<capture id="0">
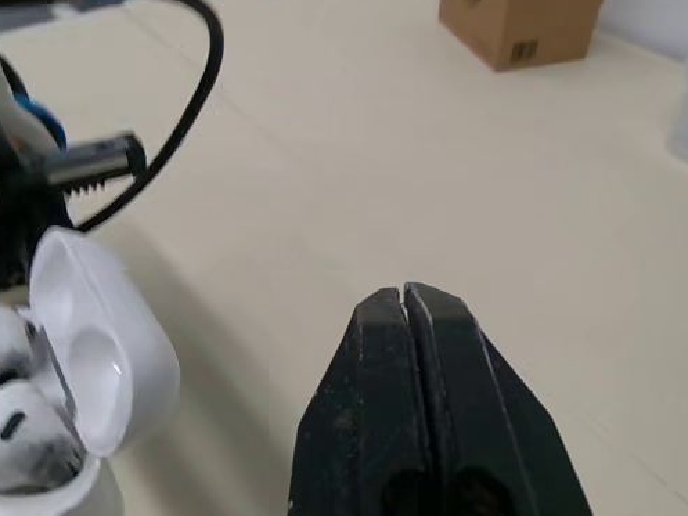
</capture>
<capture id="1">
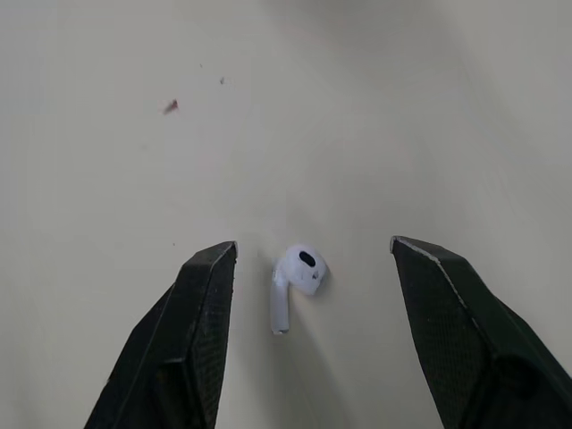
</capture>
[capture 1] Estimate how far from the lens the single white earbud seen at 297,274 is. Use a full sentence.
The camera is separated from the single white earbud seen at 297,274 by 113 mm.
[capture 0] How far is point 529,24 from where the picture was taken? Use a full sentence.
The distance between the camera and point 529,24 comes out to 482 mm.
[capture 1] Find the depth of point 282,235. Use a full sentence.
Point 282,235 lies at roughly 118 mm from the camera.
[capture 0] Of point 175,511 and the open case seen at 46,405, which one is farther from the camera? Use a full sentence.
For the open case seen at 46,405 versus point 175,511, the deeper object is point 175,511.
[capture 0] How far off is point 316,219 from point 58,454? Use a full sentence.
The estimated distance from point 316,219 to point 58,454 is 283 mm.
